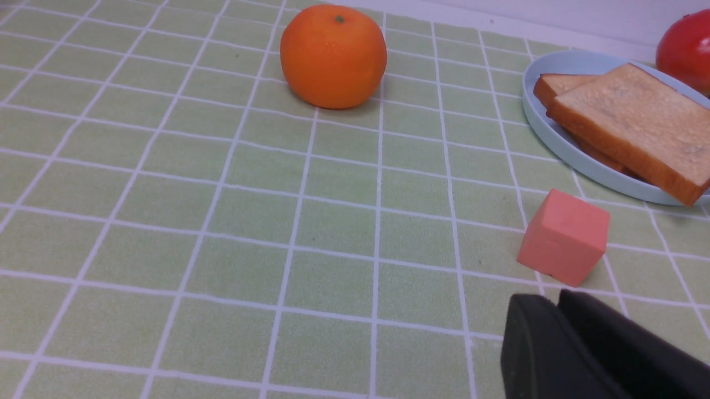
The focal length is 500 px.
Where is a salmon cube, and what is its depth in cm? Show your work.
Location: (562, 238)
Opposite edges: (550, 275), (583, 201)
Apparent size = √((583 - 550)² + (275 - 201)²) = 81 px
Physical size ≈ 4.7 cm
Distance = focal length · physical size / apparent size = 500 · 4.7 / 81 = 29.0 cm
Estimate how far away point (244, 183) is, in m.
0.303
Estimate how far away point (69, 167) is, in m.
0.288
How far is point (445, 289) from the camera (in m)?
0.274
